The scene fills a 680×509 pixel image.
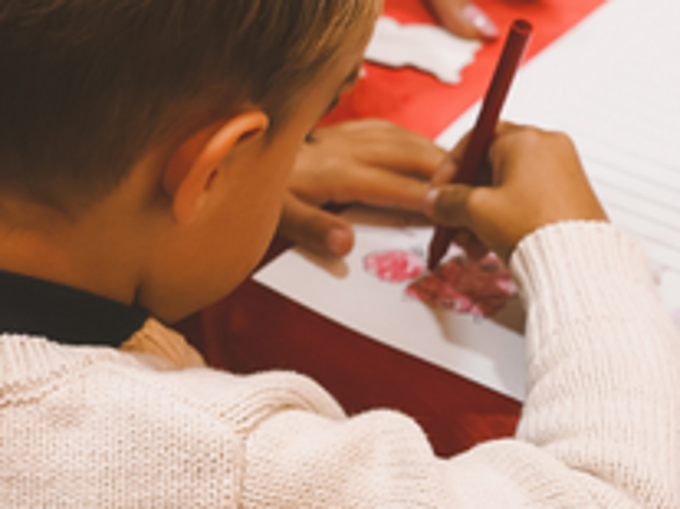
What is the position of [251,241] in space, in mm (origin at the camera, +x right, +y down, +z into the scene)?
(-41, -6, 692)

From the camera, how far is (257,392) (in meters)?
0.60

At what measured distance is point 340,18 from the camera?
0.64 meters

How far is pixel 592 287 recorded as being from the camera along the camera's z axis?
2.23ft

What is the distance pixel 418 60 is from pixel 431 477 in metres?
0.38

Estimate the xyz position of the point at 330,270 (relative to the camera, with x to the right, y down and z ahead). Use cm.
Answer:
(-1, 1, 77)

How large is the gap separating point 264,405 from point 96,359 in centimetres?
7

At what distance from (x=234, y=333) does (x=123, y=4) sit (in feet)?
0.91

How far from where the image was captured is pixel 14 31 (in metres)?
0.57

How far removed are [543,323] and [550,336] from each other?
0.01 metres

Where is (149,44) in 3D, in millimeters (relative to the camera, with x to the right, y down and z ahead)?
(-74, -82, 580)

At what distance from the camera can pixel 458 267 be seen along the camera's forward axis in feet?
2.51

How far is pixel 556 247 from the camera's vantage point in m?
0.70

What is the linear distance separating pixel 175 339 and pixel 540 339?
0.17 meters

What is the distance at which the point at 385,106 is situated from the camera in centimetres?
88

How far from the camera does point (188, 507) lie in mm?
559

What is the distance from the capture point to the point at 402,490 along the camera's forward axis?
1.92ft

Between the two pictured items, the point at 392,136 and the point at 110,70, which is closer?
the point at 110,70

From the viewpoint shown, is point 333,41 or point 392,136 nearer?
point 333,41
